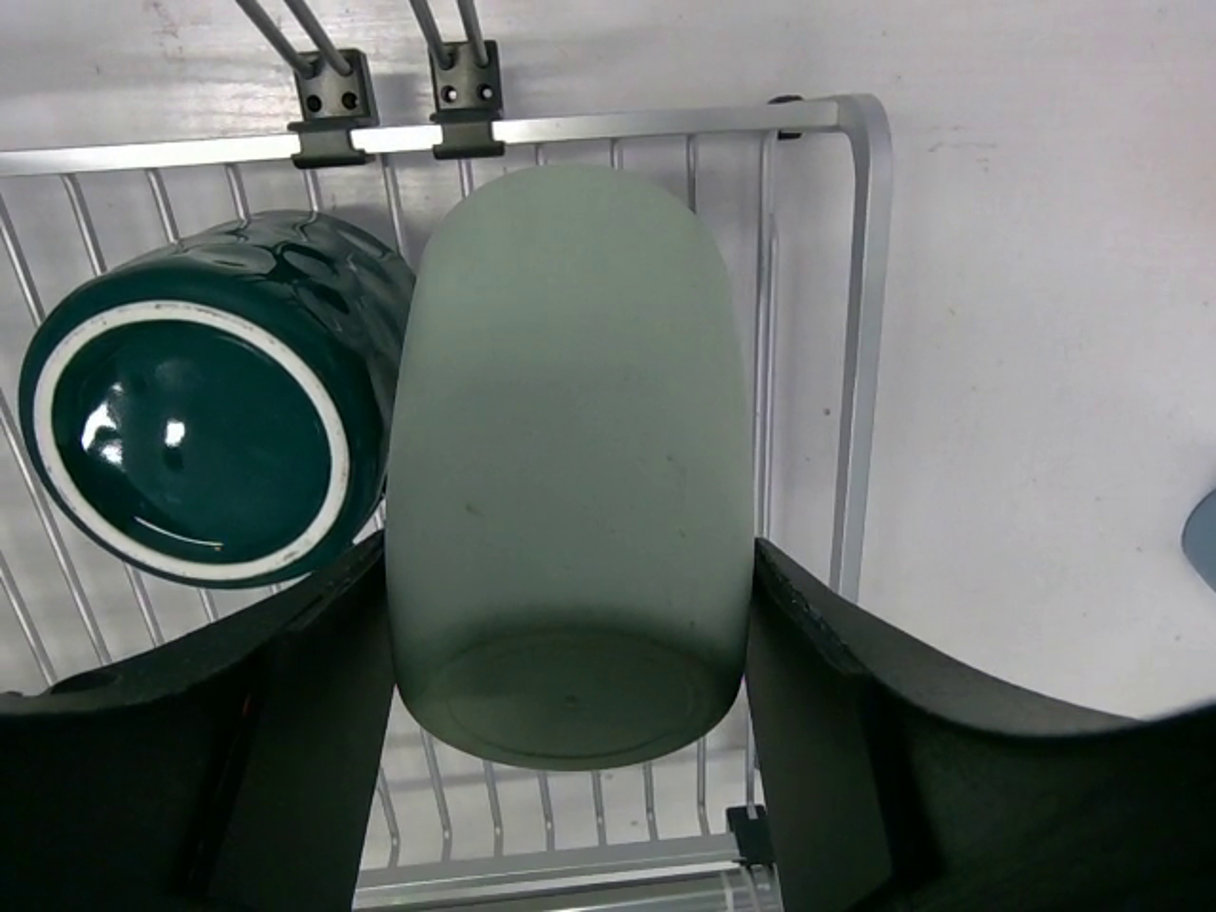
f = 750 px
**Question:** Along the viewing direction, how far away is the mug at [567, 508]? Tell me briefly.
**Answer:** Approximately 10.7 centimetres.

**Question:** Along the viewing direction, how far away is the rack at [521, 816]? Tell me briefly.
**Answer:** Approximately 40.1 centimetres.

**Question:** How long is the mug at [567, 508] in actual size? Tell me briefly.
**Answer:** Roughly 10.8 centimetres.

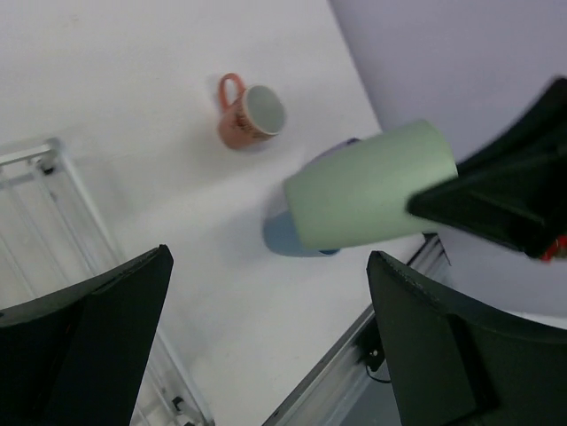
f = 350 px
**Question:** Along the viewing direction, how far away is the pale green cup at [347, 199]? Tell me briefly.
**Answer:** Approximately 21.8 centimetres.

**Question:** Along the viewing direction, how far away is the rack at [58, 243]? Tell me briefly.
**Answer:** Approximately 34.9 centimetres.

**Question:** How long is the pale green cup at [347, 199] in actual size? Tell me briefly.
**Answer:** Roughly 10.5 centimetres.

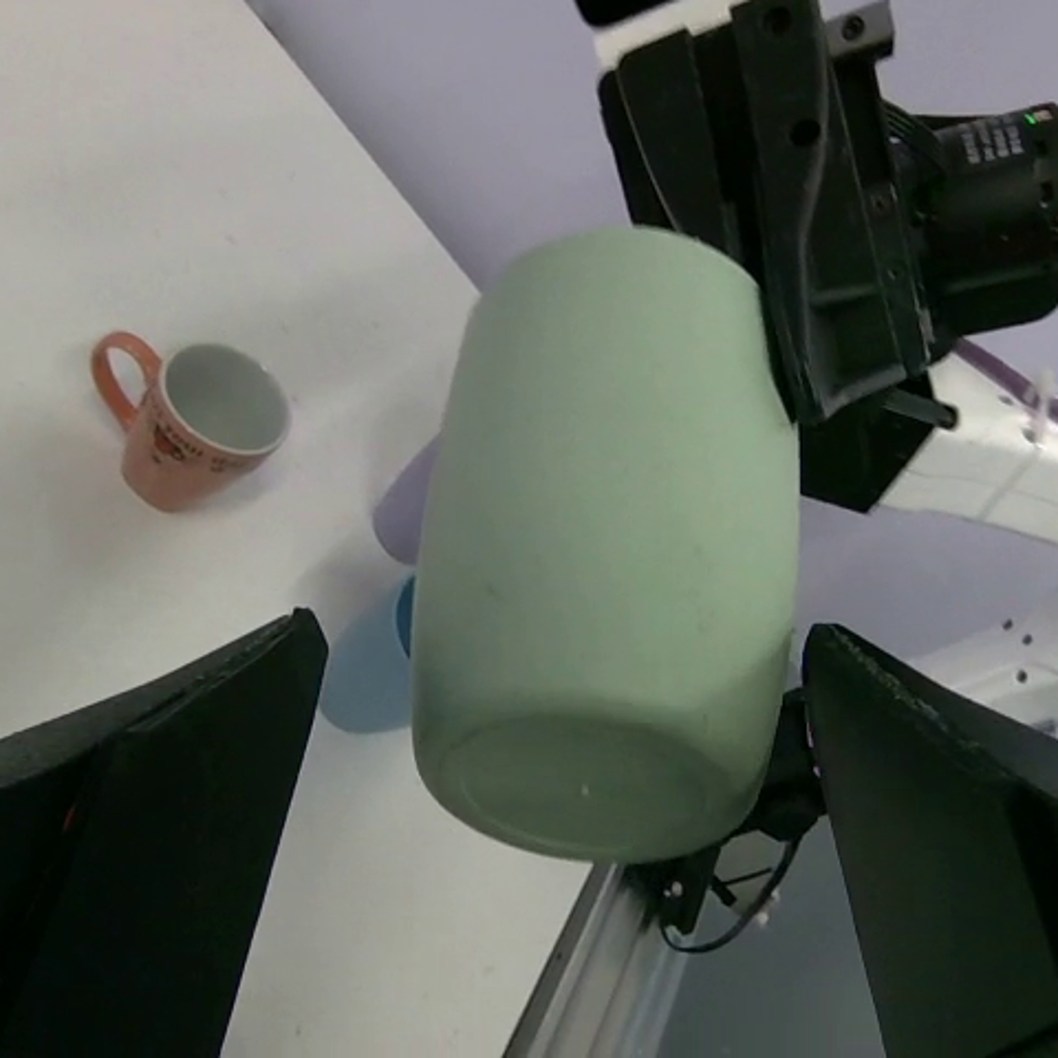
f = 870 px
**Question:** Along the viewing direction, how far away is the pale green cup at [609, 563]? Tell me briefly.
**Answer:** Approximately 12.5 centimetres.

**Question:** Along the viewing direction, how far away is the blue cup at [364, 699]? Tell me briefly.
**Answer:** Approximately 47.6 centimetres.

